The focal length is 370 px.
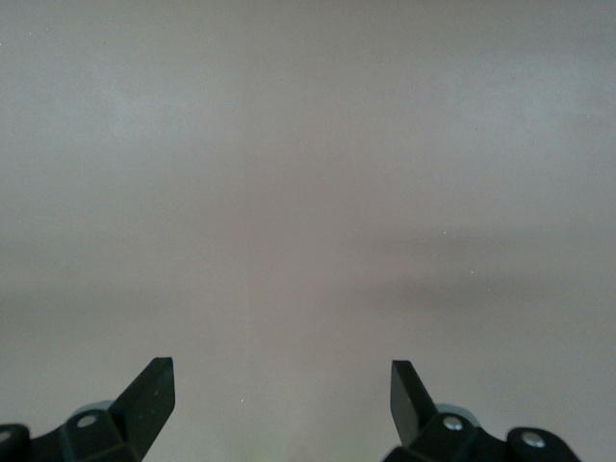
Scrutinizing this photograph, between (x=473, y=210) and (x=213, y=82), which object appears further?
(x=473, y=210)

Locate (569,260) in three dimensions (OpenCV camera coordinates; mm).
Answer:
(410, 44, 584)

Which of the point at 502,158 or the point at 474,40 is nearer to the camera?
the point at 474,40

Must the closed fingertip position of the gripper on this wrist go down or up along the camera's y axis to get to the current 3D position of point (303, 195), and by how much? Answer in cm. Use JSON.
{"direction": "up", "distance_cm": 11.4}

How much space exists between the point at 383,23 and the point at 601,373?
0.666m

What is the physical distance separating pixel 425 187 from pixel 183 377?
490mm

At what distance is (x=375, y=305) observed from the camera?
0.590 metres

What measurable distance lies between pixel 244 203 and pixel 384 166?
21.3cm

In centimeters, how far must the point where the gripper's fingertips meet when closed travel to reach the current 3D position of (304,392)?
49.7

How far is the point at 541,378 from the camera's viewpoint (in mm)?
623

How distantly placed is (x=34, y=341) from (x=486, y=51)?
0.811 metres

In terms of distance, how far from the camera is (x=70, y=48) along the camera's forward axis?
0.504 metres

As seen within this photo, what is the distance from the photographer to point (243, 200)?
1.808ft

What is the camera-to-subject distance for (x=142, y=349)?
0.594 metres

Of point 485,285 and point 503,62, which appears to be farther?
point 485,285

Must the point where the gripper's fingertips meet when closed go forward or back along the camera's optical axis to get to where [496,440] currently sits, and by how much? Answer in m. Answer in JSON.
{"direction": "back", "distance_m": 0.059}

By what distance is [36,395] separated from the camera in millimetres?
603

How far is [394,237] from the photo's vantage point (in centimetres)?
56.9

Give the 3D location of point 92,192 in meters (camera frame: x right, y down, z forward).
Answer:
(-0.319, -0.059, 0.543)

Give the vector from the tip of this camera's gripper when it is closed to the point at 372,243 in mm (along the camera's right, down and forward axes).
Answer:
(105, -44, 406)

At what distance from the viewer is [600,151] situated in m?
0.552

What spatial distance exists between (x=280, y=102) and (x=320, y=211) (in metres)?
0.166

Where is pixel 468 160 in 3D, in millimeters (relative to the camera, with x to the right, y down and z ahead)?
(234, -107, 550)

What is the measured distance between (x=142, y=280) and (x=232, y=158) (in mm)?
235

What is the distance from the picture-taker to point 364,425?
63.2 centimetres
